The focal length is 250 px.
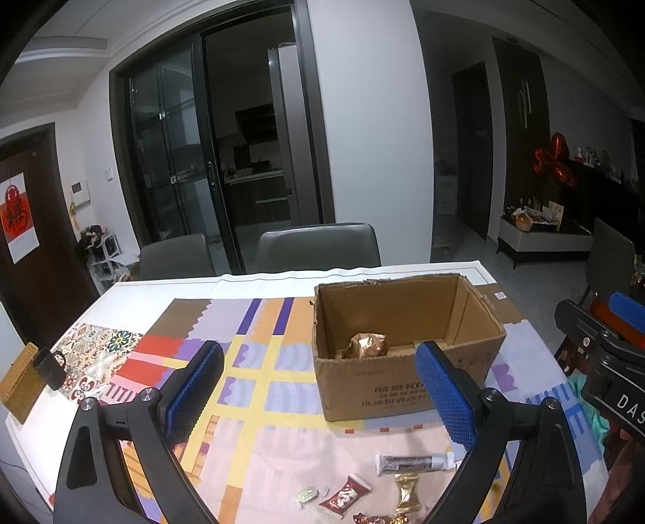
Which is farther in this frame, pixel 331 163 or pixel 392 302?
pixel 331 163

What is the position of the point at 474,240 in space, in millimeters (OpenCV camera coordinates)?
(1784, -395, 2439)

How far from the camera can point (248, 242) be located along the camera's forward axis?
2.900 meters

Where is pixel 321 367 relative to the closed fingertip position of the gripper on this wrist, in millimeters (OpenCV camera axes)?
(2, 61, 113)

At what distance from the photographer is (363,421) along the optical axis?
1.019 ft

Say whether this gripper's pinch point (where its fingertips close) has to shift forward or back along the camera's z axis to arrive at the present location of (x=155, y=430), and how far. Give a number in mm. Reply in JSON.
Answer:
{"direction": "back", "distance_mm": 83}

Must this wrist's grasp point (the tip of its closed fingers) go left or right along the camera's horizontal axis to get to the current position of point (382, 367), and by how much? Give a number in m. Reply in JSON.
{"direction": "right", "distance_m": 0.066}

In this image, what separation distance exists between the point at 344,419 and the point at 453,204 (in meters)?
3.587

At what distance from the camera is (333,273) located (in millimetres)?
697

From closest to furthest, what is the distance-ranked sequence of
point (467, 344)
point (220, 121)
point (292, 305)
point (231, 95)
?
point (467, 344), point (292, 305), point (231, 95), point (220, 121)

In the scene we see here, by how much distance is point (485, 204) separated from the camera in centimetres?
230.1

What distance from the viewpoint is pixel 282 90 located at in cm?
124.4

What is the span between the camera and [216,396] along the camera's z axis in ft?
1.207

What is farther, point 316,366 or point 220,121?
point 220,121

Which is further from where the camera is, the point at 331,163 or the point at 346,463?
the point at 331,163

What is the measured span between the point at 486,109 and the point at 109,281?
157.37 inches

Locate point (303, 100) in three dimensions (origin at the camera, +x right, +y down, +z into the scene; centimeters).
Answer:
(-9.0, -99.0, 116.2)

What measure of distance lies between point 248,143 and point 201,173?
222.7 centimetres

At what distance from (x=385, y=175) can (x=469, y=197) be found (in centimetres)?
222.7

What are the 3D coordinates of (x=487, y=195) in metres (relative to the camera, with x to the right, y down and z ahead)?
(1.897, -0.890, 2.241)

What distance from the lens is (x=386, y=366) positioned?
0.239 meters

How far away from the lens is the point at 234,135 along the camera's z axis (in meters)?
3.128

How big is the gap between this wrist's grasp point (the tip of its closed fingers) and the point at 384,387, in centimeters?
17.9

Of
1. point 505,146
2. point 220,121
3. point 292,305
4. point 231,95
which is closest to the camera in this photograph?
point 292,305

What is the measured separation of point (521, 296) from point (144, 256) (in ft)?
7.972

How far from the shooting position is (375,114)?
1.085 meters

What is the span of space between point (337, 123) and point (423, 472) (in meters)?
1.388
